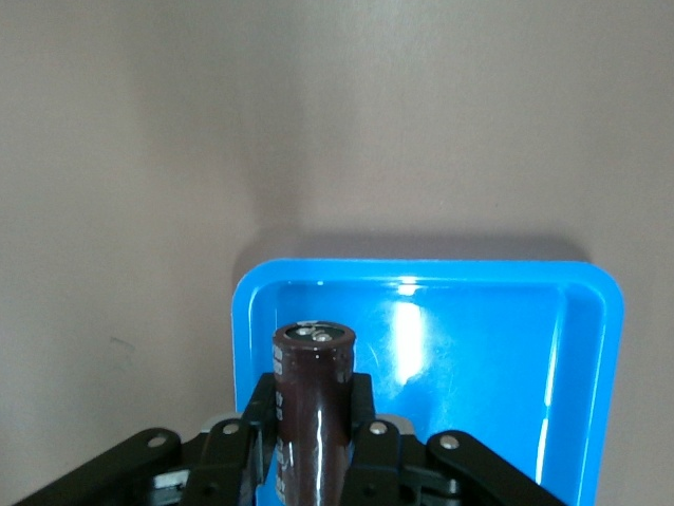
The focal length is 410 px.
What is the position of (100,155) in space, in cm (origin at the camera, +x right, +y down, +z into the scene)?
(-16.5, -6.8, 28.6)

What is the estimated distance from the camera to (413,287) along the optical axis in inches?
11.78

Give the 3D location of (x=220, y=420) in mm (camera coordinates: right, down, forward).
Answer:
(-35, 51, 124)

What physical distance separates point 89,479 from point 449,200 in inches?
10.01

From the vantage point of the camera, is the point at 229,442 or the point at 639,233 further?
the point at 639,233

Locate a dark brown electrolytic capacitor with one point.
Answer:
[312,412]

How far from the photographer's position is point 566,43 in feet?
0.885

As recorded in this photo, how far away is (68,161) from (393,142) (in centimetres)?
22.8

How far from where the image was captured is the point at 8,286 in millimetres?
305

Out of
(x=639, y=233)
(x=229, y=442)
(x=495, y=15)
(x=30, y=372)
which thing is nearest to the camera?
(x=229, y=442)

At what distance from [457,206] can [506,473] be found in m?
0.216

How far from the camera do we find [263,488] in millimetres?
310

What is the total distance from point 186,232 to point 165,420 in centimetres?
15.3

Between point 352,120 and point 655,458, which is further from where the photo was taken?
point 655,458

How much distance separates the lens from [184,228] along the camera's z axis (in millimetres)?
295

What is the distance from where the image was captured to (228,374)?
0.315 m

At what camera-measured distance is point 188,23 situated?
0.270 metres

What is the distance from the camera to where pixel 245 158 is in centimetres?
28.5
